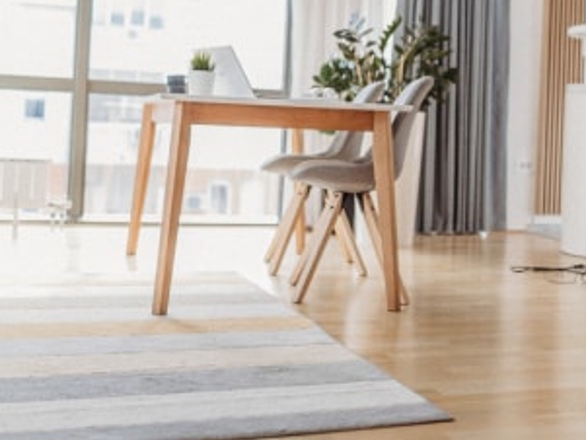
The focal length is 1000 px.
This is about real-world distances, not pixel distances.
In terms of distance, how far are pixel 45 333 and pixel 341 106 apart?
1181 mm

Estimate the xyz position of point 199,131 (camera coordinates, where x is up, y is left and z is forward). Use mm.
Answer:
(574, 598, 6497)

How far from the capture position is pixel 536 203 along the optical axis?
669 cm

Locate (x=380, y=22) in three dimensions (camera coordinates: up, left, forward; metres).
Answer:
(1.29, -0.57, 6.42)

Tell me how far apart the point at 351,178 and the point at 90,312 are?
0.97 m

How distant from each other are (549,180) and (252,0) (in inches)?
92.1

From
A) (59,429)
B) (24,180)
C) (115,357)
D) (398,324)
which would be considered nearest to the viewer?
(59,429)

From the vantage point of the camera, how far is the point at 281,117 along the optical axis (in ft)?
11.0

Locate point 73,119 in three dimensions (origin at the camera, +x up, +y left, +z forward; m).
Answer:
(0.62, 1.34, 6.23)

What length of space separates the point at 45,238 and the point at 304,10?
2.17 meters

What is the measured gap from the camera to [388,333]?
3.03 meters

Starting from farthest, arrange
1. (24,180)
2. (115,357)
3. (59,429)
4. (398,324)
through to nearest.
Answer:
(24,180) → (398,324) → (115,357) → (59,429)

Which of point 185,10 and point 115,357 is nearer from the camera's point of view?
point 115,357

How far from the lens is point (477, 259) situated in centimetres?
498

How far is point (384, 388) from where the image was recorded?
2351 mm

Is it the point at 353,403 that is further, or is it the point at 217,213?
the point at 217,213

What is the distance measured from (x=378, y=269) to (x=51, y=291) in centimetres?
146

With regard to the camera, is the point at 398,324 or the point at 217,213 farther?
the point at 217,213

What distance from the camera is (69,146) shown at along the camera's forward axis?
6.26 m

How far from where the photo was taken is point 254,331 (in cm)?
297

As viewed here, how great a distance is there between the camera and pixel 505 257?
16.7 ft

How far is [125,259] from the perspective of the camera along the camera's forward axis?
4563mm

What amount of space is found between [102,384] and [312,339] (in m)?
0.71
